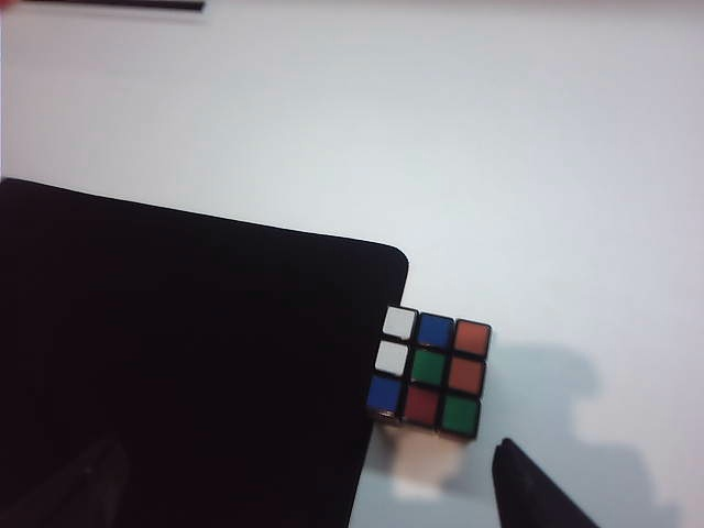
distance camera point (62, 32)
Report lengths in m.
That's 0.498 m.

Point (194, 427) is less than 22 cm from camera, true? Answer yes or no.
no

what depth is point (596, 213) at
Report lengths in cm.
Point (596, 213) sits about 33.0 cm away.

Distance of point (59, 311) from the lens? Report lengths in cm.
It's about 36.2 cm away.

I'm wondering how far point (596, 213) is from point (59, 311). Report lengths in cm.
~37.9 cm

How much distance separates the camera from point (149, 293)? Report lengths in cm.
35.7 cm.

